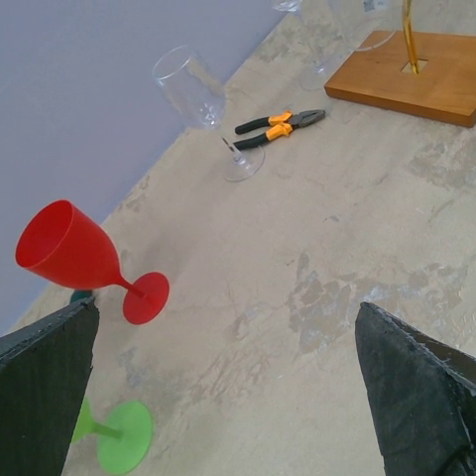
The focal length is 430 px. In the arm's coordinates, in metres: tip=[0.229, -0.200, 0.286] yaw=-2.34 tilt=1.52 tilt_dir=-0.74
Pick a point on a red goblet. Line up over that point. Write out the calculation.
Red goblet: pixel (65, 250)
Where the gripper would land: (393, 458)
Error right in the picture ≈ -0.248 m
Error up in the picture ≈ 0.182 m
Picture right, in the arm's axes = (cos(yaw), sin(yaw)) = (cos(-2.34), sin(-2.34)) = (-0.696, -0.718)
Picture up, in the arm's axes = (-sin(yaw), cos(yaw)) = (0.718, -0.696)
Move = error right × picture right + error up × picture up = -0.248 × (-0.696, -0.718) + 0.182 × (0.718, -0.696) = (0.303, 0.051) m
New position = tip + move = (0.229, -0.200) + (0.303, 0.051) = (0.532, -0.149) m
Length of the move = √(0.303² + 0.051²) = 0.307 m
Lined up before the move (within 0.02 m)? 0.307 ≥ 0.02, so no
